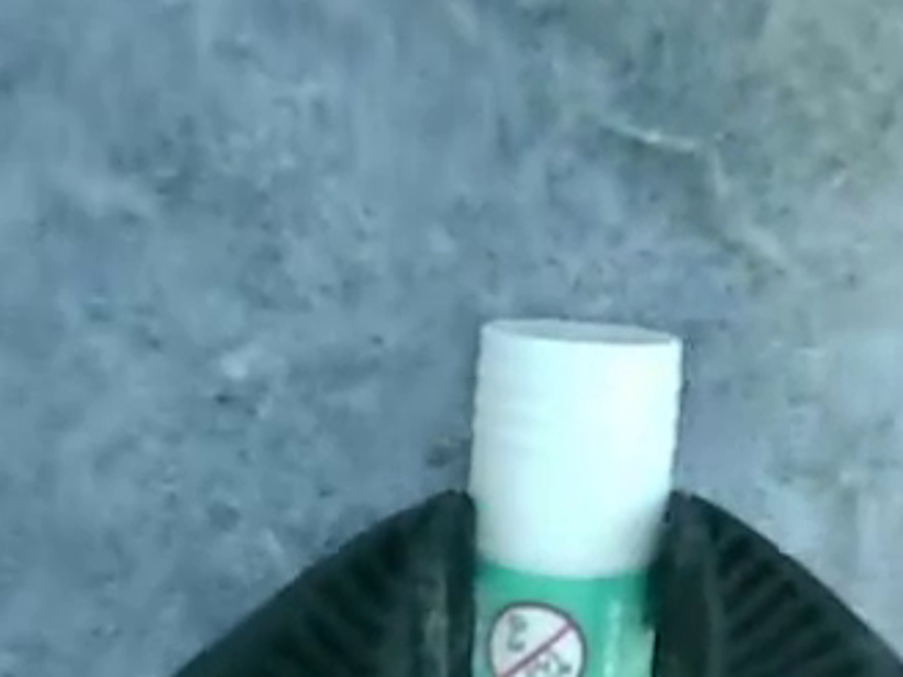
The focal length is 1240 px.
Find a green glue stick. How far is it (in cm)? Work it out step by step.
Pixel: (574, 438)
Opposite edges: (474, 633), (650, 645)
Span in pixels = sqrt((650 - 474)**2 + (645 - 633)**2) = 176 px
True span ~ 1.7 cm
Depth = focal length * true span / span in pixels = 1240 * 1.7 / 176 = 12.0 cm
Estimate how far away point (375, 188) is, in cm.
12.4
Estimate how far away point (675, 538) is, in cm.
11.6
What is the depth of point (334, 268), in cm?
12.5
